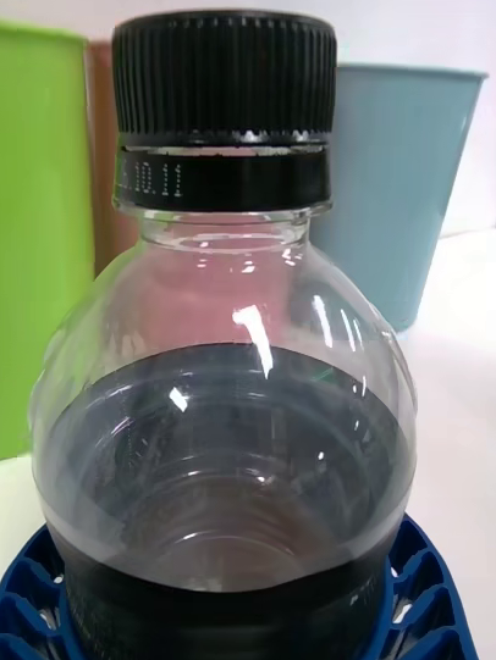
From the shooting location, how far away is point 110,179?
300 millimetres

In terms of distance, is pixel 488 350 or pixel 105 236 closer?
pixel 105 236

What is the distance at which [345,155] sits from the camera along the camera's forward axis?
15.10 inches

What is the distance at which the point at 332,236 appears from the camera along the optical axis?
1.351 feet

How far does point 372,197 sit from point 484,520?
0.251 metres

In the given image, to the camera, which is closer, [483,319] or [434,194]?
[434,194]

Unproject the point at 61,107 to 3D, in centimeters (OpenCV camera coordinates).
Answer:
(-9.0, -10.8, 23.1)

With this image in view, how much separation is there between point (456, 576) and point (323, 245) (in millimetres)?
273

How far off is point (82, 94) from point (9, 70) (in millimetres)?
54

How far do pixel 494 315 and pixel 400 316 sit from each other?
13.5cm

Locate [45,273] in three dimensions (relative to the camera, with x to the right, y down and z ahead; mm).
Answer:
(-107, -30, 250)

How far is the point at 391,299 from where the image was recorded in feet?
1.426

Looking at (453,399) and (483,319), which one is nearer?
(453,399)

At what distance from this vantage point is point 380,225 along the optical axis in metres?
0.401

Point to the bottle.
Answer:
[226, 438]

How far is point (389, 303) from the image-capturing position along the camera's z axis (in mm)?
435

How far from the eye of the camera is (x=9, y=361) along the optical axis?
252mm

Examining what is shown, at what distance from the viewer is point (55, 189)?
9.48 inches
